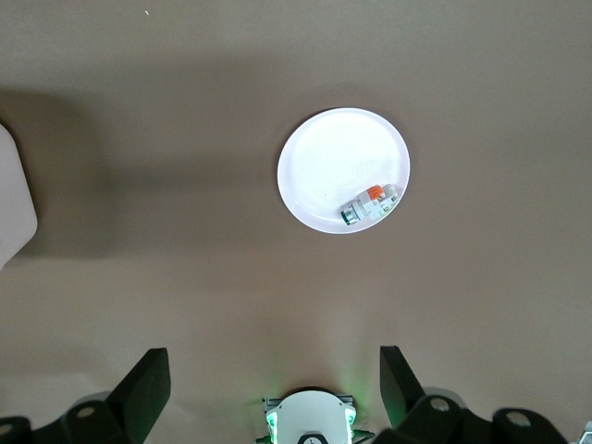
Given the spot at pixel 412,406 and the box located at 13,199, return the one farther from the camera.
The box located at 13,199

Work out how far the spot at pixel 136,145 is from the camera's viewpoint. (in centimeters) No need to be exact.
Roughly 49 cm

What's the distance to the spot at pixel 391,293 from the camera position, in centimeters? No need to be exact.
Roughly 62 cm

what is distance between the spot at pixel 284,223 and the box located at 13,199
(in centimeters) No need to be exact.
Roughly 36 cm

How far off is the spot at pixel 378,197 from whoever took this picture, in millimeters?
Roughly 499 mm

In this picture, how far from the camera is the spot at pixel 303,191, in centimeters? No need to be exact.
Roughly 52 cm

